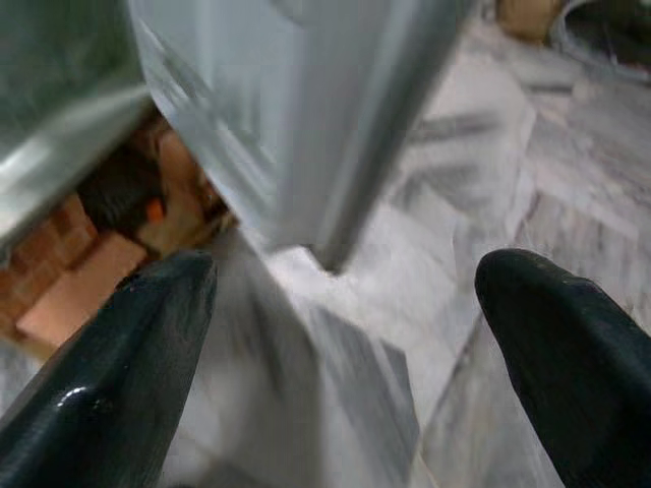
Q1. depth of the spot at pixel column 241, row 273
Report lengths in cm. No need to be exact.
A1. Its depth is about 86 cm.

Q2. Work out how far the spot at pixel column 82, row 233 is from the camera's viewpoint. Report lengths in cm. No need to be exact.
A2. The depth is 71 cm.

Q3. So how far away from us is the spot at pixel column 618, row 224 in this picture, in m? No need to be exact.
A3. That's 1.19 m.

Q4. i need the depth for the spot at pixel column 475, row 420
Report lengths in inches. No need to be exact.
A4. Depth: 32 in.

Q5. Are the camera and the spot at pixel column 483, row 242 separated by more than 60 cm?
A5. yes

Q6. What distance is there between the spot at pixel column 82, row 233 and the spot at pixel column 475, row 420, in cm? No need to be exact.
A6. They're about 81 cm apart.

